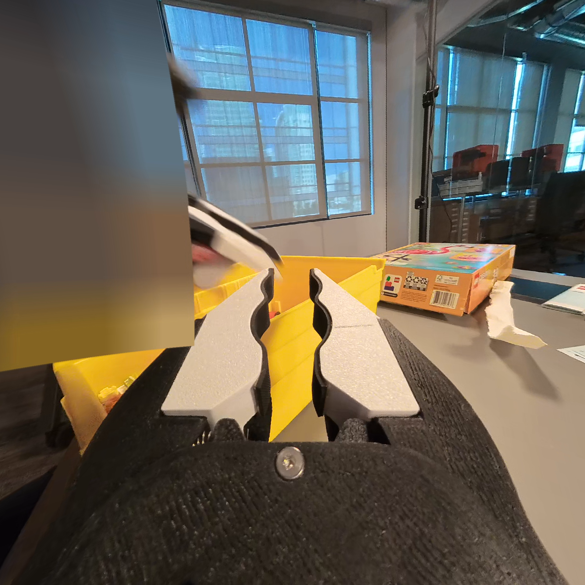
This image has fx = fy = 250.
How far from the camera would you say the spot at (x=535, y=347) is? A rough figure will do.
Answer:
About 23cm
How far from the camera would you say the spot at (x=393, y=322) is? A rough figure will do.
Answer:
About 35cm
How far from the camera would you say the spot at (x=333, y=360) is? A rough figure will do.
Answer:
About 8cm
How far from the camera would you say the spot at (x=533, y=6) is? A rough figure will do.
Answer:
About 252cm
